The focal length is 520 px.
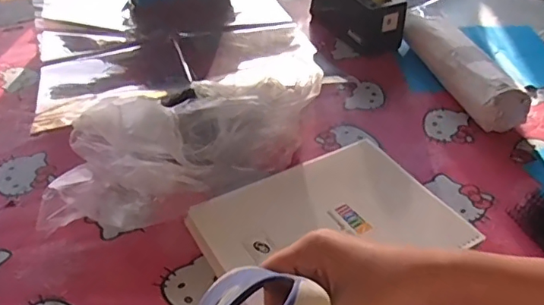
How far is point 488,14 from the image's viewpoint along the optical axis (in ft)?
3.465

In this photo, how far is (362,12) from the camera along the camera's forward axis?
3.012 feet

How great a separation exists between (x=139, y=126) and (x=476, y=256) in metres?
0.374

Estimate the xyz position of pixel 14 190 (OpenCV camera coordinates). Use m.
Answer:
(-0.330, 0.048, 0.667)

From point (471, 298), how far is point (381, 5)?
67.5 cm

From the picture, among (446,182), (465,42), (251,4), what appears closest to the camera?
(446,182)

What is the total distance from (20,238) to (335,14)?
65.6 centimetres

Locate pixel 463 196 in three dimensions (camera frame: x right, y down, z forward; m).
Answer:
(0.235, 0.054, 0.639)

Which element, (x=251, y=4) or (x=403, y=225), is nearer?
(x=403, y=225)

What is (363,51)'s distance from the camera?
3.018 feet

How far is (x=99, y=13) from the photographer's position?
1.147 metres

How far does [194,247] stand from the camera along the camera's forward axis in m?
0.577

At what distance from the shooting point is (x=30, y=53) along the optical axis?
94.3 centimetres

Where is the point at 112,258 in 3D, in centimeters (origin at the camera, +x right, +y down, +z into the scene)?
(-17.5, 11.7, 57.3)

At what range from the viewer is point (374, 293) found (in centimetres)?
32.3

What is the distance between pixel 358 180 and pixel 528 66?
0.477 meters

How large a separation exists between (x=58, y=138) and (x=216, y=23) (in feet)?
1.544

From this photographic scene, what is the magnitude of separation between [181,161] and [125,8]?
65.9cm

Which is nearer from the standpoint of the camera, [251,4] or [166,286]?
[166,286]

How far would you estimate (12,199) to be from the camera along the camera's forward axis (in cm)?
64.9

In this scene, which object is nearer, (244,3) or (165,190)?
(165,190)

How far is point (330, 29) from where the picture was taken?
98.8 centimetres

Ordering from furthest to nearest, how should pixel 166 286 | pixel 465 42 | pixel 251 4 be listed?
pixel 251 4 > pixel 465 42 > pixel 166 286
